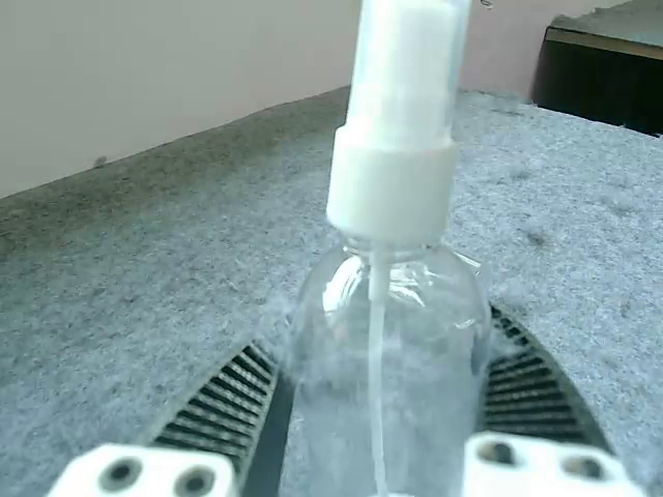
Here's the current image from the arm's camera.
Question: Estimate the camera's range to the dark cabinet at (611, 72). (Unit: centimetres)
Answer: Somewhere near 112.1 cm.

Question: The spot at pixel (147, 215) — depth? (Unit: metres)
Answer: It's about 0.393 m away.

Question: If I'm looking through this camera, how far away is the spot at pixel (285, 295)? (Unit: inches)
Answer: About 12.4 in.

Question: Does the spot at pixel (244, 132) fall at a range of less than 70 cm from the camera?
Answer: Yes.

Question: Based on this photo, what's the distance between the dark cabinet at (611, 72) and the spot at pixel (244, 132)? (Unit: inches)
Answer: The distance is about 39.8 in.

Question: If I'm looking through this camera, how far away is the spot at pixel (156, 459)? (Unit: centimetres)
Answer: 7.7 cm from the camera.

